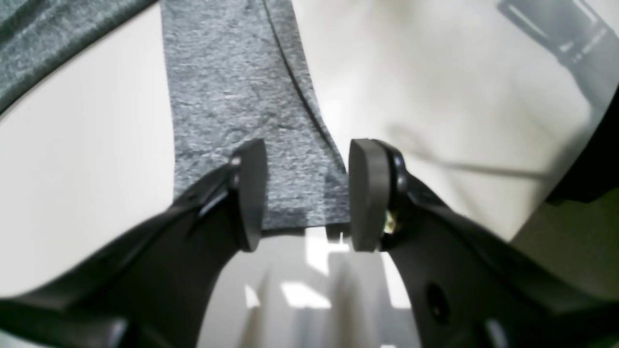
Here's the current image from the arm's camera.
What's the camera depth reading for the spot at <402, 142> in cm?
18.6
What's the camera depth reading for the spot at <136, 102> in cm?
19.2
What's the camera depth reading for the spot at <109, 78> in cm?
19.5
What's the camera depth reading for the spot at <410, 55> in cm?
20.6
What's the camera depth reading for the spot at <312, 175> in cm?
18.1
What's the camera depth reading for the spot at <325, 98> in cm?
19.7
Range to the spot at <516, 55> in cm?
20.6
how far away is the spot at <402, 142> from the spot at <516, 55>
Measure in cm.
12.4
